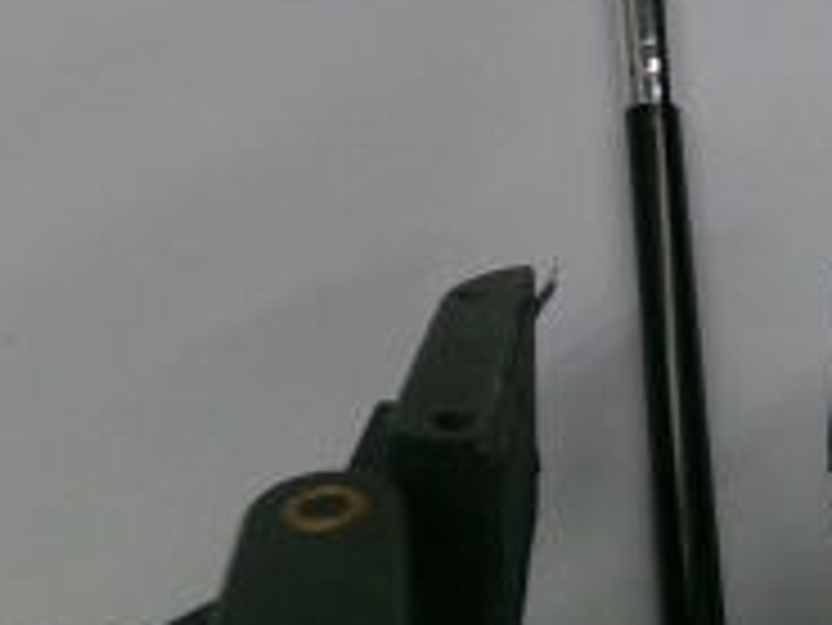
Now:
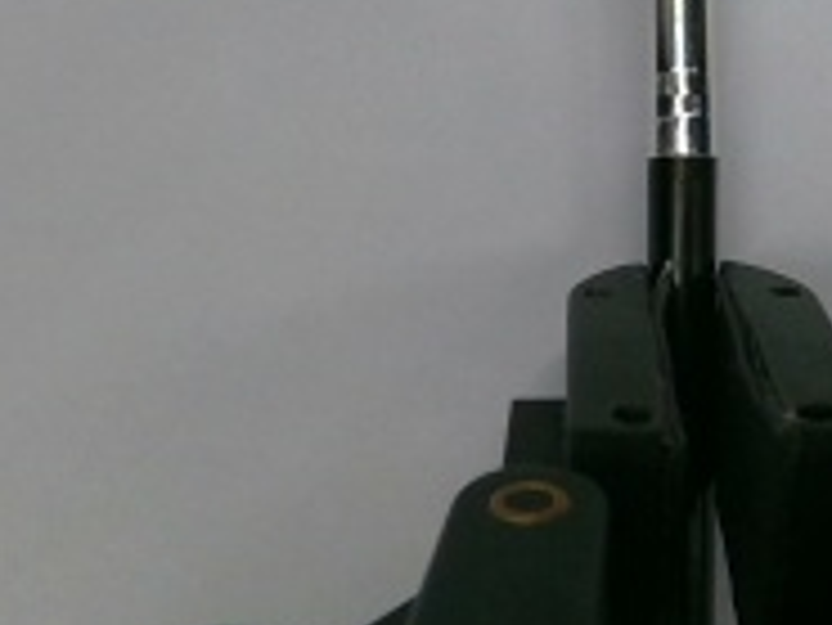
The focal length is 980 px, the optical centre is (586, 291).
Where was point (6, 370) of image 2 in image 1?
[165, 205]
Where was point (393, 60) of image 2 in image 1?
[537, 3]
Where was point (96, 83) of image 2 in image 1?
out of view
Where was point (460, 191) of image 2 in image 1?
[578, 107]
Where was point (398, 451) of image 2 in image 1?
hidden
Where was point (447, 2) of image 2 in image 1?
out of view
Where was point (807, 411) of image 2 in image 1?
on the gripper
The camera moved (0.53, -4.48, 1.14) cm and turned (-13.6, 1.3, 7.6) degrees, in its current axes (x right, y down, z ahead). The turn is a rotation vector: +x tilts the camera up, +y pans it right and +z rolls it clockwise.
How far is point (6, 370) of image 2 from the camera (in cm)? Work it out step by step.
Same point in image 1: (165, 205)
Lens distortion: small
Corrected for the turn = (165, 205) rotated by (13.6, -1.3, -7.6) degrees = (95, 22)
Parallax in y = 22 - 370 = -348 px
Pixels from centre = 22 - 291 = -269 px
Depth = (focal length * move down - pixels from centre * move ahead) / parallax = (980 * (-4.48) - (-269) * 1.14) / (-348) = (-4390.4 - (-306.66)) / (-348) = -4083.74 / (-348) = 11.7 cm
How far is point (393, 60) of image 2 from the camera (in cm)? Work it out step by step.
Same point in image 1: (537, 3)
Lens distortion: small
Corrected for the turn = (537, 3) rotated by (13.6, -1.3, -7.6) degrees = (450, -262)
Parallax in y = -262 - 60 = -322 px
Pixels from centre = -262 - 291 = -553 px
Depth = (focal length * move down - pixels from centre * move ahead) / parallax = (980 * (-4.48) - (-553) * 1.14) / (-322) = (-4390.4 - (-630.42)) / (-322) = -3759.98 / (-322) = 11.7 cm
